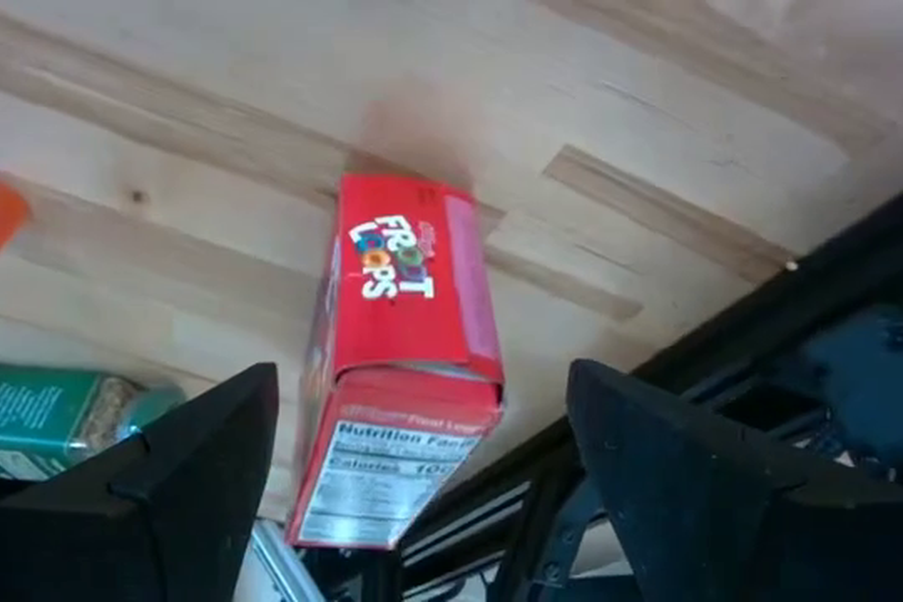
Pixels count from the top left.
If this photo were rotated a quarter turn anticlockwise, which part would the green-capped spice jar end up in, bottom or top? bottom
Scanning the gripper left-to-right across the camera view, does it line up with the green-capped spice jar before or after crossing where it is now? before
